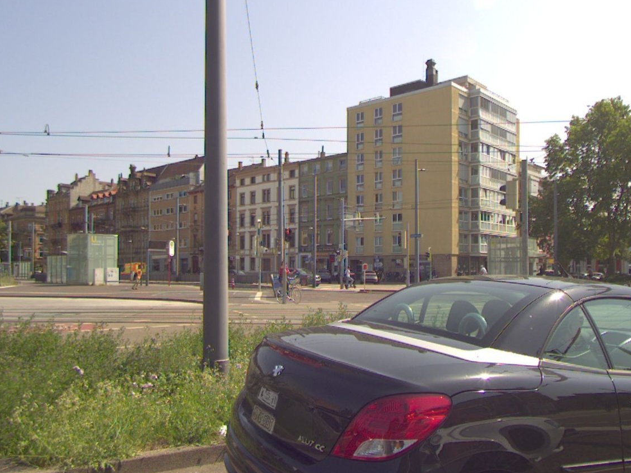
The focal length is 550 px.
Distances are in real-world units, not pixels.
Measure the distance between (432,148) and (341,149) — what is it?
13.8m

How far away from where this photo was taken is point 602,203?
65.0 m

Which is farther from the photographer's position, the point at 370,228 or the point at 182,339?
the point at 370,228

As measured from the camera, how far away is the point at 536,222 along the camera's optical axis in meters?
62.7

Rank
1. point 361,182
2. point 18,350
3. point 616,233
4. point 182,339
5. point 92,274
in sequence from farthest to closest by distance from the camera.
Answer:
point 361,182
point 616,233
point 92,274
point 182,339
point 18,350

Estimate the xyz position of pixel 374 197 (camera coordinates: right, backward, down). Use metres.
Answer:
(7.73, -73.01, -4.93)

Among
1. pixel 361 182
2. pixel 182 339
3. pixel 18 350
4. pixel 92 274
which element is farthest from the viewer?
pixel 361 182

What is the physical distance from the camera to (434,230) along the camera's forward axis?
6685 cm

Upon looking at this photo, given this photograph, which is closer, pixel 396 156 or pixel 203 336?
pixel 203 336

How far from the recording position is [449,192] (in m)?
66.0

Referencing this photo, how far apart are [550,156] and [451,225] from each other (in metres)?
14.5

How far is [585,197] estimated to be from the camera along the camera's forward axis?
64.2 meters

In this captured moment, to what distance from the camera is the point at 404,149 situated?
2759 inches

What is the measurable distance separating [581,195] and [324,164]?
33.1m

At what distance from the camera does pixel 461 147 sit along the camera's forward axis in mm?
69127

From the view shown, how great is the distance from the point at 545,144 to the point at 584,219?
32.9ft

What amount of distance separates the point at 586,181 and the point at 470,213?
13.4 metres

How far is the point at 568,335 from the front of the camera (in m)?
3.12

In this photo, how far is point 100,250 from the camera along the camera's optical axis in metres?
46.8

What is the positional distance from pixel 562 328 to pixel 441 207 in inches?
2553

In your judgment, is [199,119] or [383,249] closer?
[199,119]

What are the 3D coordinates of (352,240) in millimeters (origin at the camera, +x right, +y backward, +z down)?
(5032, -74958, 592)

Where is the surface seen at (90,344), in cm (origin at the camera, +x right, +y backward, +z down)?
(-248, -599, 115)
